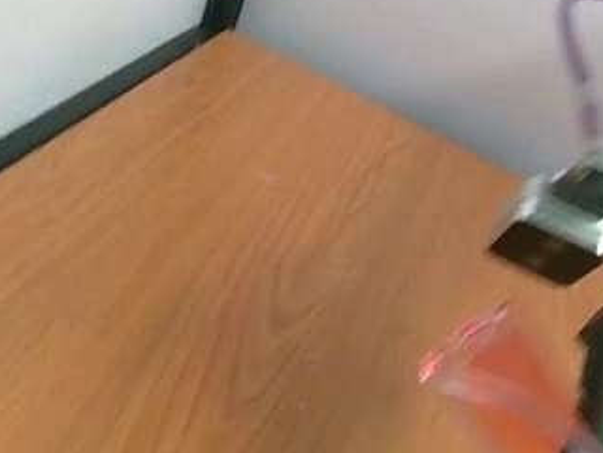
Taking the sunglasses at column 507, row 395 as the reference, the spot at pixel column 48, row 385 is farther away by 3.6 inches.
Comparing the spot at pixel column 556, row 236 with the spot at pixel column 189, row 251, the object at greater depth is the spot at pixel column 189, row 251.
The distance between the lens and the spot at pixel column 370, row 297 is 19.2 inches.
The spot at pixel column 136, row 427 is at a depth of 13.8 inches.
